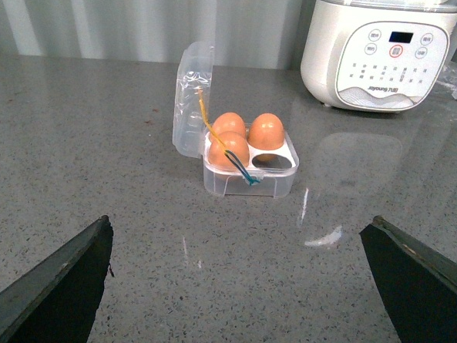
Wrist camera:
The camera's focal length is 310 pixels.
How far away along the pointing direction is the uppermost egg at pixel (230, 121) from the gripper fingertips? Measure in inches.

About 9.7 in.

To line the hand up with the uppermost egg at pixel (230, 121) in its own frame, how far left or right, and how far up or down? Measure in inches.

Go 0.6 in right and 2.5 in down.

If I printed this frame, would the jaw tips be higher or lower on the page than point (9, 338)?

In the frame, the jaw tips appear higher than point (9, 338).

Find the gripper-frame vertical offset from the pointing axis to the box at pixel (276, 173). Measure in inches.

Move 3.7 in down.

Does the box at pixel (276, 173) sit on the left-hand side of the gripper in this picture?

No.

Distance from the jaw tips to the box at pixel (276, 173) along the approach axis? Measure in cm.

Looks like 18.5 cm.

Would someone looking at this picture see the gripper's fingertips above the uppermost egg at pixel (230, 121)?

No.

